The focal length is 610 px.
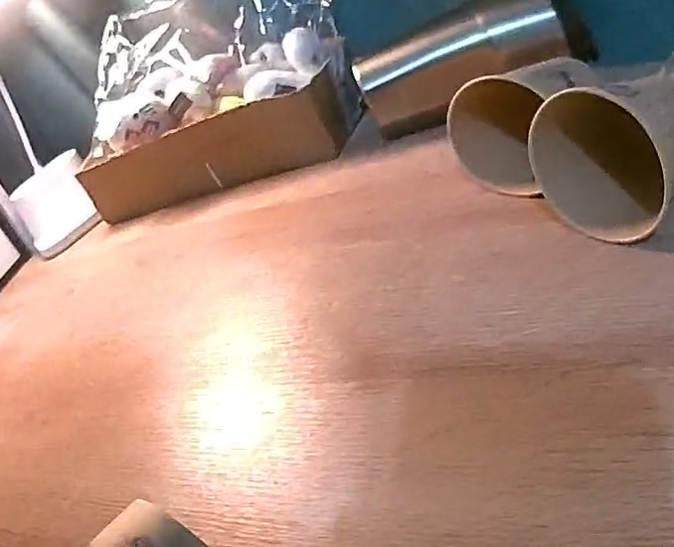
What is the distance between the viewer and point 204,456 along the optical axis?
262 millimetres

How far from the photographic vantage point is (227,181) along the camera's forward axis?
20.54 inches

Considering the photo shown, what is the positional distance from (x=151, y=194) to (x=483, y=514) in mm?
454

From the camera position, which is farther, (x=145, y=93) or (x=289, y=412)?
(x=145, y=93)

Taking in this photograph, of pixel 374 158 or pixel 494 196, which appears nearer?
pixel 494 196

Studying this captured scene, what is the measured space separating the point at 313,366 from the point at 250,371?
3.7cm

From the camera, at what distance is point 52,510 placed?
27.8 centimetres

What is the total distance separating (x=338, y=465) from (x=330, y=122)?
32.0 cm

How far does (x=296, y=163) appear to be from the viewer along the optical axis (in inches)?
19.40

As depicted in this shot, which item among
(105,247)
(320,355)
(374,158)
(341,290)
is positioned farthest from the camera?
(105,247)

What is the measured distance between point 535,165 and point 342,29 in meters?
0.31

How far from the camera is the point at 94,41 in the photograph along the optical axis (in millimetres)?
570

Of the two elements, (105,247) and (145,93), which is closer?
(145,93)

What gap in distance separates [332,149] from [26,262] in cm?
40.0

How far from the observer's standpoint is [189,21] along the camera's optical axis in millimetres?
520

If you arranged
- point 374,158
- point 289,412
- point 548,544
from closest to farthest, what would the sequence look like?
point 548,544 < point 289,412 < point 374,158

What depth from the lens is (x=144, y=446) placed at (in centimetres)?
28.7

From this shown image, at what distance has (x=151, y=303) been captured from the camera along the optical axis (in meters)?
0.41

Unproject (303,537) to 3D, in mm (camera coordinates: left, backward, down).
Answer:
(14, -204, 93)

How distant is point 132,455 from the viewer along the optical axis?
0.28 meters

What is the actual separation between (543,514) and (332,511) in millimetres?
76

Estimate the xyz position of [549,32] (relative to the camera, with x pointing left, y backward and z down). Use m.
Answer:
(-0.141, -0.397, -0.179)

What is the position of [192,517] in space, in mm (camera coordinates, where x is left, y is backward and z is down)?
(62, -235, 97)
